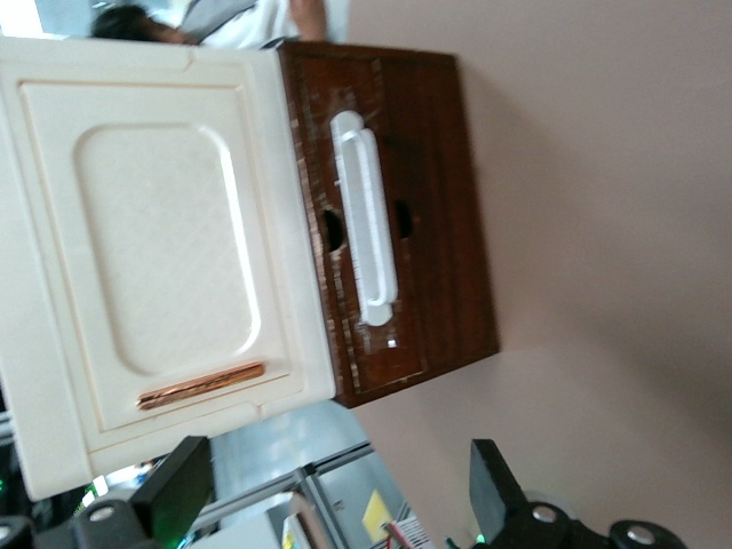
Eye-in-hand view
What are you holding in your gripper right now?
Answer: My gripper isn't holding anything; its jaws are open and empty.
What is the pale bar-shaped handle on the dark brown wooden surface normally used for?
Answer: It is normally gripped by hand to pull something open or shut.
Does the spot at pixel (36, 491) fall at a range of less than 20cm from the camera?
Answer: No
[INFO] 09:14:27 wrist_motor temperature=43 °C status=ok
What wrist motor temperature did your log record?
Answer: The log recorded a wrist motor temperature of 43 °C.
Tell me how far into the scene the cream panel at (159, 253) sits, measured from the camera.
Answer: Approx. 36.0cm
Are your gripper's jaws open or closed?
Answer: Open, spread apart
